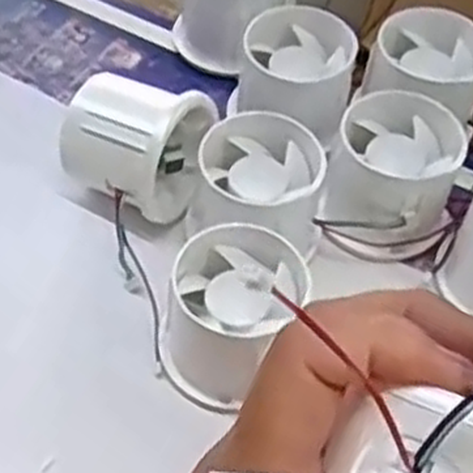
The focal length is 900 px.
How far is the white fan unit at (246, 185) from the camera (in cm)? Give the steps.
Opposite edges: (216, 123), (307, 260)
Actual size ≈ 6.9 cm
Size in the image = √((307 − 216)² + (260 − 123)²) = 164 px
Distance = focal length × actual size / size in the image = 900 × 6.9 / 164 = 37.9 cm
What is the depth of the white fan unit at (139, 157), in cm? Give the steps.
Opposite edges: (60, 128), (198, 173)
Actual size ≈ 6.4 cm
Size in the image = √((198 − 60)² + (173 − 128)²) = 145 px
Distance = focal length × actual size / size in the image = 900 × 6.4 / 145 = 39.7 cm
